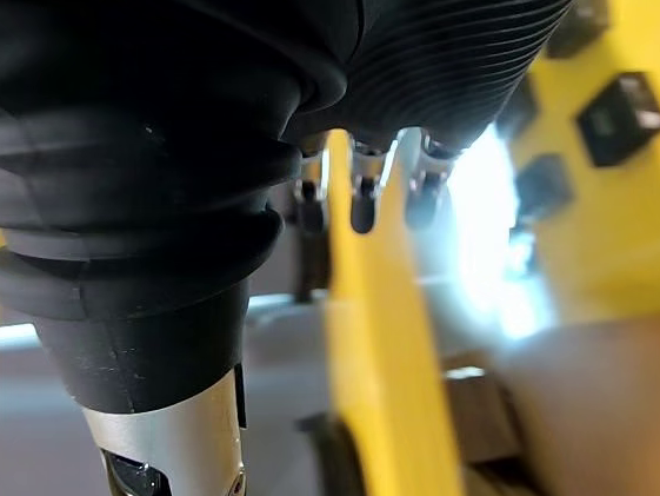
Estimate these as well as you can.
Question: Estimate the distance that separates the spot at pixel (275, 160) and the spot at pixel (352, 68). I need it in cm. Number only.
Answer: 2.7

Question: For this image, is the camera closer to the spot at pixel (602, 99) or not, when compared with the spot at pixel (275, 160)? Answer yes or no.
Answer: no

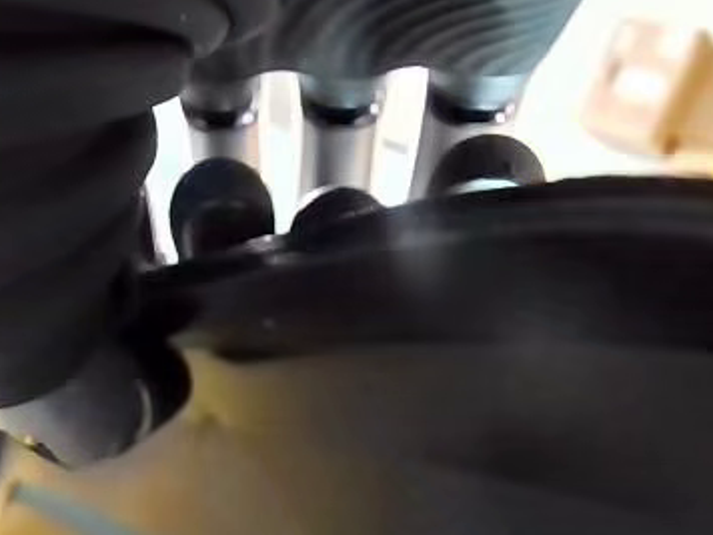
Question: Estimate the distance that separates the spot at pixel (509, 359) and the spot at pixel (139, 529). I need it in cm. Number only.
Answer: 8.1

Question: For this image, is the camera closer to the spot at pixel (139, 529) or not, when compared with the spot at pixel (459, 329)? Answer yes or no.
Answer: no

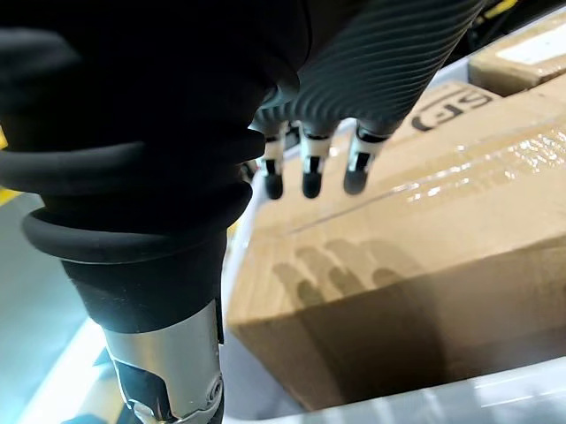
Question: Estimate the distance that separates the spot at pixel (87, 275) and the spot at pixel (447, 49). I need it in cm. Number only.
Answer: 10.7

Question: For this image, is the camera closer to the spot at pixel (235, 206) or not, when compared with the spot at pixel (494, 340)? Answer yes or no.
Answer: yes

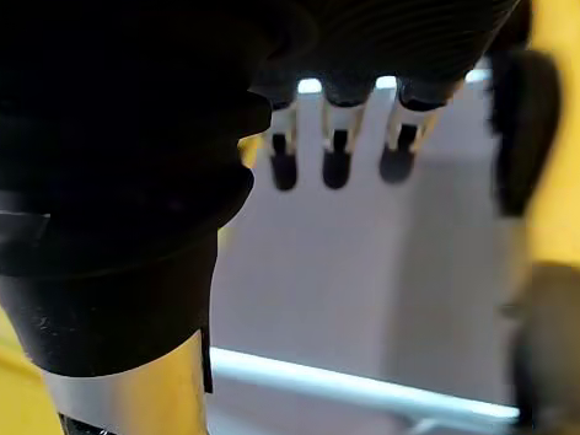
Question: Estimate the distance that separates the spot at pixel (445, 98) and the spot at pixel (205, 232). I need it in cm. Number only.
Answer: 8.7

Question: For this image, is the camera closer to the spot at pixel (403, 125) or not, when compared with the spot at pixel (0, 290)? Answer yes or no.
Answer: no

